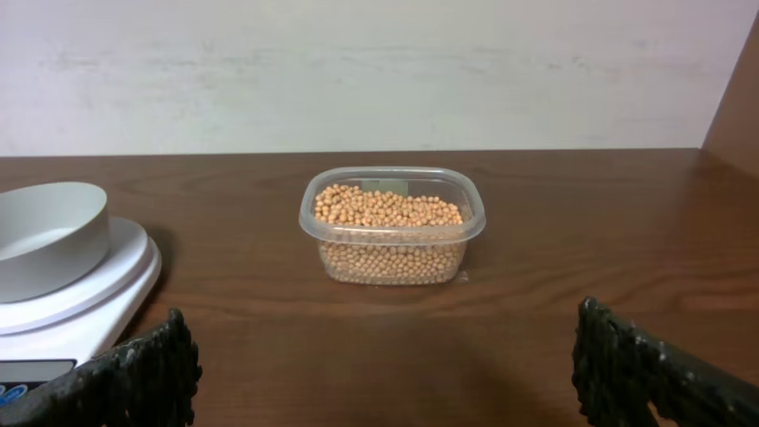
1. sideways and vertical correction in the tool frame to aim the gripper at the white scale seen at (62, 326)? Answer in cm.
It's 23.4cm left and 12.5cm down.
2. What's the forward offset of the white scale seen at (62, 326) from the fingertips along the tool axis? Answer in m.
0.149m more.
